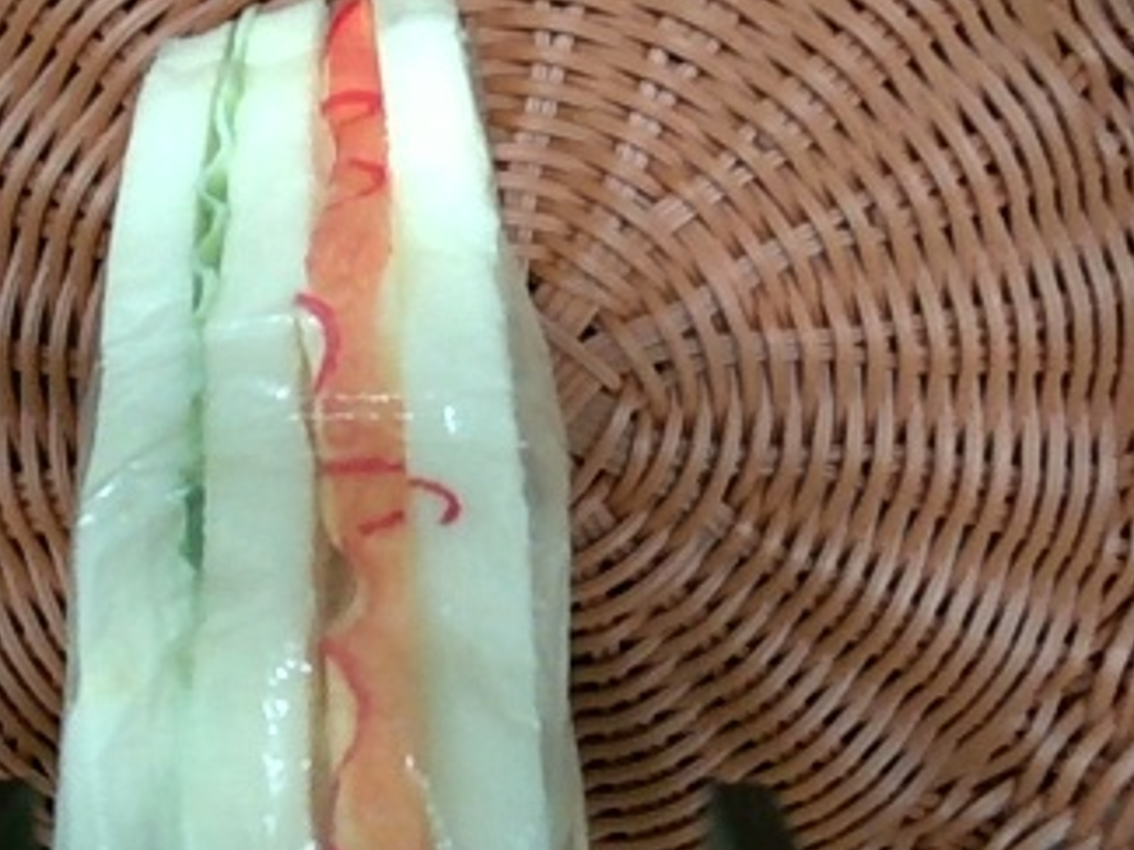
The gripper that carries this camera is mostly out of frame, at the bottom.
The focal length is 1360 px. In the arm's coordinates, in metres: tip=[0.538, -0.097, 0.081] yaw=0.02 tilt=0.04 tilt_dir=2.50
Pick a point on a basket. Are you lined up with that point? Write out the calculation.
Basket: at (1030, 232)
Spot straight below the gripper: (381, 823)
Offset right in the picture ≈ 0.098 m
Offset up in the picture ≈ 0.068 m
Picture right, in the arm's axes = (cos(yaw), sin(yaw)) = (cos(0.02), sin(0.02)) = (1.000, 0.020)
Picture up, in the arm's axes = (-sin(yaw), cos(yaw)) = (-0.020, 1.000)
Move = offset right · picture right + offset up · picture up = 0.098 · (1.000, 0.020) + 0.068 · (-0.020, 1.000) = (0.097, 0.070) m
New position = tip + move = (0.538, -0.097) + (0.097, 0.070) = (0.635, -0.027) m
Length of the move = √(0.097² + 0.070²) = 0.120 m
Lined up (within 0.02 m)? 0.120 ≥ 0.02, so no
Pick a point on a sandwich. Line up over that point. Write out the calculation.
Sandwich: at (316, 582)
Spot straight below the gripper: (381, 823)
Offset right in the picture ≈ -0.004 m
Offset up in the picture ≈ 0.035 m
Picture right, in the arm's axes = (cos(yaw), sin(yaw)) = (cos(0.02), sin(0.02)) = (1.000, 0.020)
Picture up, in the arm's axes = (-sin(yaw), cos(yaw)) = (-0.020, 1.000)
Move = offset right · picture right + offset up · picture up = -0.004 · (1.000, 0.020) + 0.035 · (-0.020, 1.000) = (-0.005, 0.035) m
New position = tip + move = (0.538, -0.097) + (-0.005, 0.035) = (0.533, -0.062) m
Length of the move = √((-0.005)² + 0.035²) = 0.035 m
Lined up before the move (within 0.02 m)? 0.035 ≥ 0.02, so no
